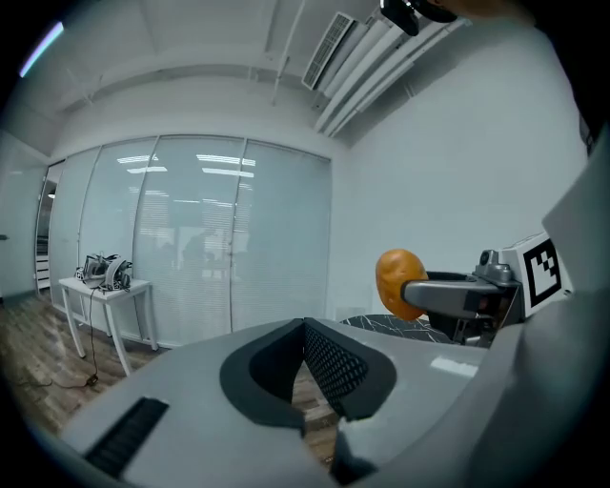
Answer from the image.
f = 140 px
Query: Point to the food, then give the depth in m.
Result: (x=399, y=281), 0.14 metres
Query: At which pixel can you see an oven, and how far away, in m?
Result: Not in the image
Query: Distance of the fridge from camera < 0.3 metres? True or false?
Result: Not in view
